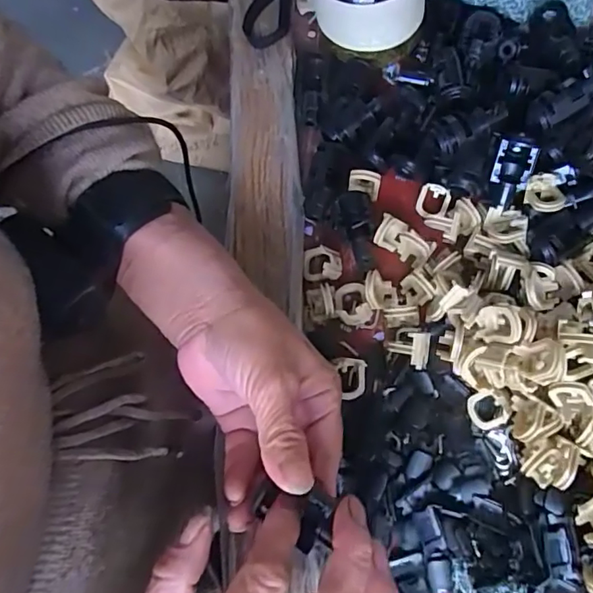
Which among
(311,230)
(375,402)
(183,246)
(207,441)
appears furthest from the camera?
(207,441)

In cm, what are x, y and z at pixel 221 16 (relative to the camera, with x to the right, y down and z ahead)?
(-8.8, -34.8, 61.3)

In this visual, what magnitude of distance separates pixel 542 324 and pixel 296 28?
11.45 inches

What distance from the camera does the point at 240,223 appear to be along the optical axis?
33.9 centimetres

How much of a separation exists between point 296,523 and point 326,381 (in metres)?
0.067

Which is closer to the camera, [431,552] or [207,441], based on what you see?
[431,552]

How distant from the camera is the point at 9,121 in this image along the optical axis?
0.288 m

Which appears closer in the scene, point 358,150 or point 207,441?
point 358,150

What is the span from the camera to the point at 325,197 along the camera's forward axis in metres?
0.326

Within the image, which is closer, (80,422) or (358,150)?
(80,422)

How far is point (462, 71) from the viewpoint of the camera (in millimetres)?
300

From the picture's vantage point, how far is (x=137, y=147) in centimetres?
29.6

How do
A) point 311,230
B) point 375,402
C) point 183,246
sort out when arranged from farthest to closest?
point 311,230, point 375,402, point 183,246

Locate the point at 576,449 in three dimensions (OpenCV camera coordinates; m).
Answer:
(0.155, 0.085, 0.256)

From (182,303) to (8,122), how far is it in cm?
13.2

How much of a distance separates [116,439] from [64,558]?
2.21 inches

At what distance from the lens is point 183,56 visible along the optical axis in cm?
66.0

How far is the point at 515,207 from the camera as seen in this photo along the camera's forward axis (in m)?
0.302

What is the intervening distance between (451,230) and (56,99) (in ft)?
0.787

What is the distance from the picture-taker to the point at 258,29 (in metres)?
0.362

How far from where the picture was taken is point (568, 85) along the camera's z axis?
0.270m

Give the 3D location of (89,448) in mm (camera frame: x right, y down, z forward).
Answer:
(-101, 76, 293)

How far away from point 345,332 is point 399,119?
0.151 metres
